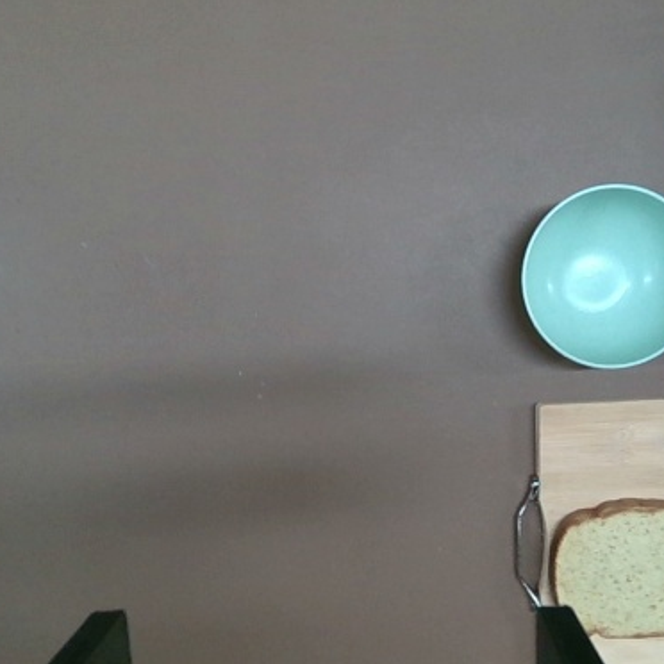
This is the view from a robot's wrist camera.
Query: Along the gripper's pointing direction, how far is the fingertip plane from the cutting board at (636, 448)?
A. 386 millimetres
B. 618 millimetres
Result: A
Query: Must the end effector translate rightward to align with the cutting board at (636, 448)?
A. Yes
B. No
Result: A
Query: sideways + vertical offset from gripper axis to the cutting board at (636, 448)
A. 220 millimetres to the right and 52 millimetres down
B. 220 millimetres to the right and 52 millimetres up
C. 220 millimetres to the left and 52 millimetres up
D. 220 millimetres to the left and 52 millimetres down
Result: A
